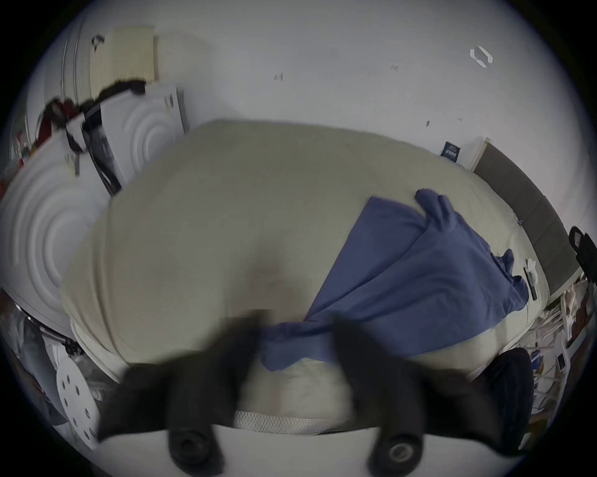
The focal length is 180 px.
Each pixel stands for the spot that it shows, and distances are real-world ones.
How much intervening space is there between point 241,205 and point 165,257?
0.596ft

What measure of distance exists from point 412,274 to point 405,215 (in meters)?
0.159

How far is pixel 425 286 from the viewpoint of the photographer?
0.827 feet

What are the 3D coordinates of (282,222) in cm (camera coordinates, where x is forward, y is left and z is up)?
(32.6, 3.1, 3.2)

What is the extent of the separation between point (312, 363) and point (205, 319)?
0.151 m

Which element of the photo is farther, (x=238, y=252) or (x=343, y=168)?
(x=343, y=168)

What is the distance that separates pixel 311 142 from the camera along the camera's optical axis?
0.609 meters

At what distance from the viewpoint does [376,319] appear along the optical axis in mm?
220

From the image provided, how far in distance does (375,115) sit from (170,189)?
110.5 centimetres

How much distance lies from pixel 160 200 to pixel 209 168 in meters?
0.169

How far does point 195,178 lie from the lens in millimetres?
403

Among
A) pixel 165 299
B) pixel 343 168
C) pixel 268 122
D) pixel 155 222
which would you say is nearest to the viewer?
pixel 165 299

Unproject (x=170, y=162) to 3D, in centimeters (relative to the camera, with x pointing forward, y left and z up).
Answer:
(46.7, 44.5, 26.6)

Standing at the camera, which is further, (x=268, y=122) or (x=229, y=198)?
(x=268, y=122)

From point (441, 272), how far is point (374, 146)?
2.091ft

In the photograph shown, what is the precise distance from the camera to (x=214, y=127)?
0.718 meters

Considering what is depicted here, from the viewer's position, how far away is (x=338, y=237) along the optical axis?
1.036 ft

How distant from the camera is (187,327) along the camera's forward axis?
190 mm

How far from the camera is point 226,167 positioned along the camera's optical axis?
0.445 meters

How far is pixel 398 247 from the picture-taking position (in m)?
0.310

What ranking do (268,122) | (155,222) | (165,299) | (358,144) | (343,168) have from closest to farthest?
(165,299), (155,222), (343,168), (358,144), (268,122)

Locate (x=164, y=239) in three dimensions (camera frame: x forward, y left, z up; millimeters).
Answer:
(274, 255, -1)

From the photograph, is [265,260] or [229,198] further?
[229,198]
